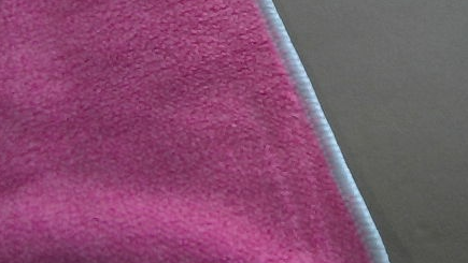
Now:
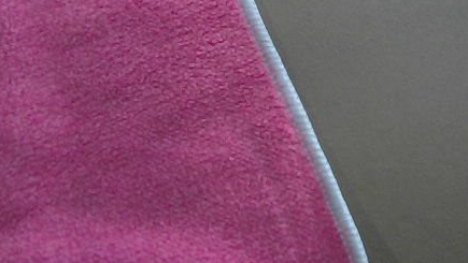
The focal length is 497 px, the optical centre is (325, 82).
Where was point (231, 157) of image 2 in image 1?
[234, 124]
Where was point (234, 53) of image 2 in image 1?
[236, 19]
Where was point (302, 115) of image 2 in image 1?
[306, 82]
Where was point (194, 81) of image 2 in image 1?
[196, 47]
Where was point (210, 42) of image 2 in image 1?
[212, 8]
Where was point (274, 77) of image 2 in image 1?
[278, 44]
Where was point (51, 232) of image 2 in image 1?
[51, 196]
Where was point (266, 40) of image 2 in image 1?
[269, 6]
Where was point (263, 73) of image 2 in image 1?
[266, 40]
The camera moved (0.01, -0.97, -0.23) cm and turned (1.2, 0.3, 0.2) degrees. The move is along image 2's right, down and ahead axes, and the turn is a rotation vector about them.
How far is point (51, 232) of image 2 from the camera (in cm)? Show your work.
In image 1: (51, 196)
Lens distortion: small
Without the rotation = (51, 196) rotated by (-1.2, -0.3, -0.2) degrees = (47, 208)
Parallax in y = 208 - 232 = -24 px
Pixels from centre = 208 - 82 = 126 px
Depth = (focal length * move down - pixels from centre * move ahead) / parallax = (497 * (-0.97) - 126 * (-0.23)) / (-24) = (-482.09 - (-28.98)) / (-24) = -453.11 / (-24) = 18.9 cm
